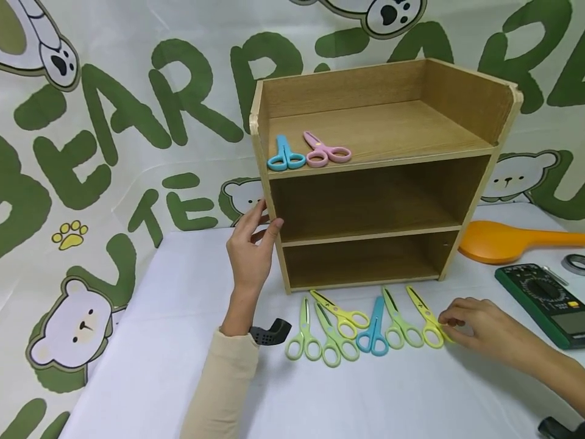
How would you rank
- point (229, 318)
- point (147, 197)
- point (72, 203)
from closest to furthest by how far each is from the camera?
1. point (229, 318)
2. point (72, 203)
3. point (147, 197)

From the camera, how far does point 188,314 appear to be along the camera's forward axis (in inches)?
22.32

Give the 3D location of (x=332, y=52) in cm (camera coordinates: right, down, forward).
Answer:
(7.3, -33.9, 51.7)

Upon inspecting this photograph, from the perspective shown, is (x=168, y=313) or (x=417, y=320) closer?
(x=417, y=320)

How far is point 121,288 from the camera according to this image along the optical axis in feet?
2.064

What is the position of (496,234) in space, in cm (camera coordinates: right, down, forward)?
(45.0, 3.6, 63.9)

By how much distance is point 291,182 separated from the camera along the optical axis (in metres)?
0.638

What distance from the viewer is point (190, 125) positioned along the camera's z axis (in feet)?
1.970

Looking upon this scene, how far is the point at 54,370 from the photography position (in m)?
0.428

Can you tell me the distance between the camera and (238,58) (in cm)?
51.7

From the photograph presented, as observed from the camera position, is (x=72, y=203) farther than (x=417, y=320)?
No

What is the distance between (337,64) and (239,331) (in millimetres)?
537

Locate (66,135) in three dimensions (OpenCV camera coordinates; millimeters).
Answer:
(-353, -145, 429)

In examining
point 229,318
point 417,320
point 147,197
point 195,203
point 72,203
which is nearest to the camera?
point 229,318

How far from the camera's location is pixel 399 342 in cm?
48.7

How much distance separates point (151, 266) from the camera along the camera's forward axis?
0.700 m

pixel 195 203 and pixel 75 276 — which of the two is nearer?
pixel 75 276

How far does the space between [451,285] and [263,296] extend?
0.378 meters

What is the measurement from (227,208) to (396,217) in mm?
431

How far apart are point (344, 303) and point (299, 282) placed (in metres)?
0.099

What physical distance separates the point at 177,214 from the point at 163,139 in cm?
24.0

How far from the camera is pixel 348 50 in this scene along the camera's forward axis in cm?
51.9

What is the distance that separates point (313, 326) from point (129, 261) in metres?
0.451
